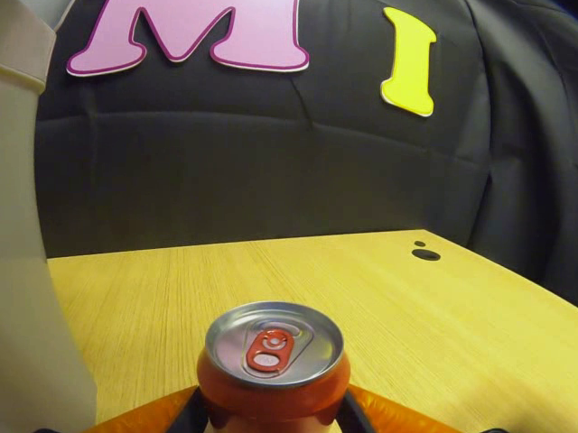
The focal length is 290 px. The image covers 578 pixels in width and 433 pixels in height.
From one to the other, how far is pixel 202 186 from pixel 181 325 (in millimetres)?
250

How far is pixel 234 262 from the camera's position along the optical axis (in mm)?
420

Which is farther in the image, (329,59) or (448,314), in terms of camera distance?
(329,59)

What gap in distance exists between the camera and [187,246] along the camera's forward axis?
0.46m

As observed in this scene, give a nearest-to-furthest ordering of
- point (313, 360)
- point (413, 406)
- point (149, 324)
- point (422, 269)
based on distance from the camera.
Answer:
point (313, 360) → point (413, 406) → point (149, 324) → point (422, 269)

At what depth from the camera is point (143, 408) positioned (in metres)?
0.09

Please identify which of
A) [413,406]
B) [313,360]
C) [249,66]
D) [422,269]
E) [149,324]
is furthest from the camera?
[422,269]

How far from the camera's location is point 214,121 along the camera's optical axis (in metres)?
0.40

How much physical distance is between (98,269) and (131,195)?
0.14m

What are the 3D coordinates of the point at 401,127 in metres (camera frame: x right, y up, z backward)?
(0.218, 0.205, -0.515)

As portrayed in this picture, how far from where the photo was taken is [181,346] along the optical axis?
0.745 feet

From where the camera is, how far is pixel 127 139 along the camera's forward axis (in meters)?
0.36

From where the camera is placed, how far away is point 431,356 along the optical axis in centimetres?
22.7

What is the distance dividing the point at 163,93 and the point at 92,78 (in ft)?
0.39

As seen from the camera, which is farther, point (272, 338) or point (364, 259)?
point (364, 259)

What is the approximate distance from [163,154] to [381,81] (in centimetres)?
40.3

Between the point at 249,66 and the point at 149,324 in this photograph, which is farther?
the point at 249,66

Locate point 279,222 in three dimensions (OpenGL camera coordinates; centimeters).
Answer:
(-1.6, -1.1, -50.6)

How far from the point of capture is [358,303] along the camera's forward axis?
0.33 meters

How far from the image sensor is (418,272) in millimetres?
422

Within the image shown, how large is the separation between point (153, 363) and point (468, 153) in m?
0.77

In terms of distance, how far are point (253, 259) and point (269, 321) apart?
0.32m

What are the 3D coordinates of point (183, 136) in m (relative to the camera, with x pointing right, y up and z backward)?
(-0.150, 0.139, -0.392)
